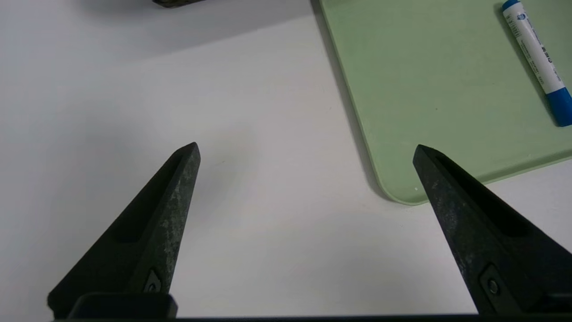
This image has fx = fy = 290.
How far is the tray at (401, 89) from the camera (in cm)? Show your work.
Actual span ≈ 19.8 cm
Edge pixels: (353, 108), (523, 54)
Apparent span = √((523 − 353)² + (108 − 54)²) = 178 px
Depth = focal length × actual span ÷ apparent span = 290 × 19.8 ÷ 178 = 32.3 cm
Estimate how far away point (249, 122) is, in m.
0.303
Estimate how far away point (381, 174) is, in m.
0.296
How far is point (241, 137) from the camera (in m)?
0.301
